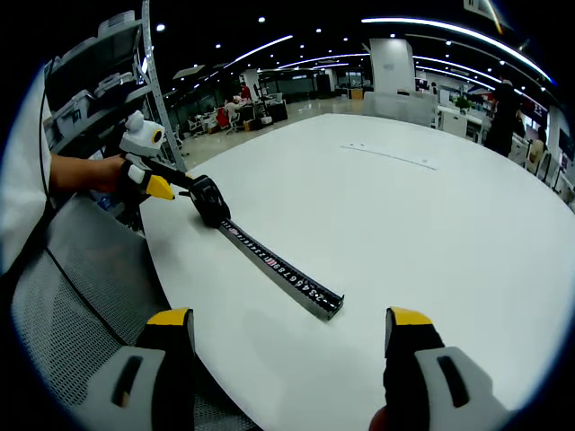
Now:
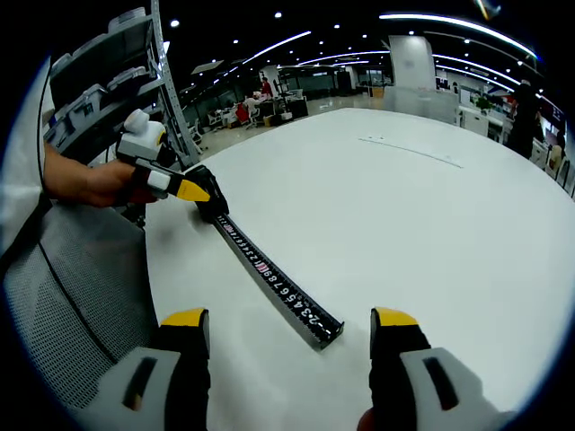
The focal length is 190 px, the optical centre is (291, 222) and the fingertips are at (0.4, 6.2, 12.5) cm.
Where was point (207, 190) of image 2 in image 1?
[212, 198]
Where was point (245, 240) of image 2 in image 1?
[251, 240]
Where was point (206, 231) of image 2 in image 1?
[210, 235]
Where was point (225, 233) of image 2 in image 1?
[231, 236]
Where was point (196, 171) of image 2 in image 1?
[200, 180]
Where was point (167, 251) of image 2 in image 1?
[174, 256]
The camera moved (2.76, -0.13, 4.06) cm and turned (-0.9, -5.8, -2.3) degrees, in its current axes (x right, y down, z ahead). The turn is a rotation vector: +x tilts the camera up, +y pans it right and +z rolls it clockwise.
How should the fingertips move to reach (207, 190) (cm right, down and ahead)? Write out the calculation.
Same point in image 1: (212, 198)
Lens distortion: small
With the camera's turn undone = (212, 198) rotated by (0.9, 5.8, 2.3) degrees = (235, 193)
Shift in x = 235 - 207 = 28 px
Pixels from centre = 235 - 291 = -56 px
Depth = (focal length * move right - pixels from centre * move ahead) / shift = (190 * 2.76 - (-56) * 4.06) / 28 = (524.4 - (-227.36)) / 28 = 751.76 / 28 = 26.8 cm
Right of the camera: about -12.7 cm
Down from the camera: about -4.8 cm
From the fingertips = (right, down, depth) - fingertips = (-12.7, -4.8, 26.8) - (0.4, 6.2, 12.5) = (-13.1, -11.0, 14.3) cm
If I closed now, would that point be between the fingertips? no
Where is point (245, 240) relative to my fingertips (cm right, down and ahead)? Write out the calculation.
Same point in image 1: (251, 240)
Lens distortion: small
With the camera's turn undone = (251, 240) rotated by (0.9, 5.8, 2.3) degrees = (270, 236)
Shift in x = 270 - 245 = 25 px
Pixels from centre = 270 - 291 = -21 px
Depth = (focal length * move right - pixels from centre * move ahead) / shift = (190 * 2.76 - (-21) * 4.06) / 25 = (524.4 - (-85.26)) / 25 = 609.66 / 25 = 24.4 cm
Right of the camera = (x - centre x) * depth / focal length = (245 - 291) * 24.4 / 190 = -5.9 cm
Down from the camera = (y - centre y) * depth / focal length = (240 - 222) * 24.4 / 190 = 2.3 cm
From the fingertips = (right, down, depth) - fingertips = (-5.9, 2.3, 24.4) - (0.4, 6.2, 12.5) = (-6.3, -3.9, 11.9) cm
If I closed now, would that point be between the fingertips? no
